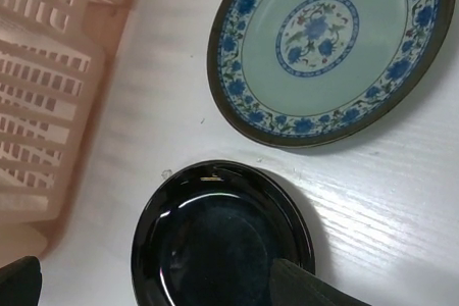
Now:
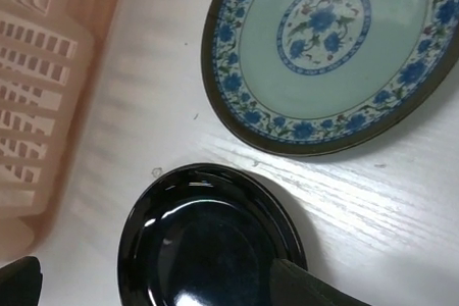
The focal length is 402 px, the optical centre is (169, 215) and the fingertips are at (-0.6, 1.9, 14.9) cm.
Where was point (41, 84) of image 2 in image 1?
[56, 95]
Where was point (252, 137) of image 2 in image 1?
[257, 133]
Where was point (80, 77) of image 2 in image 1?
[92, 90]
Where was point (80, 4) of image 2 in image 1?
[92, 24]
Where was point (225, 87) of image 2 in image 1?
[230, 91]
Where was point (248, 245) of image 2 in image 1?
[256, 234]
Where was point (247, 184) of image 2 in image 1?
[254, 176]
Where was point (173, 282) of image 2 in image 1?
[185, 272]
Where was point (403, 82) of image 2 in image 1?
[390, 78]
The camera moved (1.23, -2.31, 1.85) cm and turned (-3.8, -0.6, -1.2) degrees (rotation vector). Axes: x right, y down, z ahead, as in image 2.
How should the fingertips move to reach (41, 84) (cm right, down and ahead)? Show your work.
Match in image 1: (56, 95)
Lens distortion: small
With the camera's turn undone = (56, 95) rotated by (3.8, 0.6, 1.2) degrees = (61, 63)
Parallax in y = 63 - 84 = -21 px
Pixels from centre = 63 - 215 = -152 px
Depth = (focal length * move down - pixels from centre * move ahead) / parallax = (402 * (-2.31) - (-152) * 1.85) / (-21) = (-928.62 - (-281.2)) / (-21) = -647.42 / (-21) = 30.8 cm
Right of the camera = (x - centre x) * depth / focal length = (41 - 169) * 30.8 / 402 = -9.8 cm
Down from the camera = (y - centre y) * depth / focal length = (84 - 215) * 30.8 / 402 = -10.0 cm
From the fingertips = (right, down, depth) - fingertips = (-9.8, -10.0, 30.8) - (-0.6, 1.9, 14.9) = (-9.2, -11.9, 15.9) cm
Between the fingers? no
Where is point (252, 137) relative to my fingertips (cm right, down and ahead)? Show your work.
Match in image 1: (257, 133)
Lens distortion: small
With the camera's turn undone = (257, 133) rotated by (3.8, 0.6, 1.2) degrees = (265, 107)
Parallax in y = 107 - 137 = -30 px
Pixels from centre = 107 - 215 = -108 px
Depth = (focal length * move down - pixels from centre * move ahead) / parallax = (402 * (-2.31) - (-108) * 1.85) / (-30) = (-928.62 - (-199.8)) / (-30) = -728.82 / (-30) = 24.3 cm
Right of the camera = (x - centre x) * depth / focal length = (252 - 169) * 24.3 / 402 = 5.0 cm
Down from the camera = (y - centre y) * depth / focal length = (137 - 215) * 24.3 / 402 = -4.7 cm
From the fingertips = (right, down, depth) - fingertips = (5.0, -4.7, 24.3) - (-0.6, 1.9, 14.9) = (5.6, -6.6, 9.4) cm
Between the fingers? no
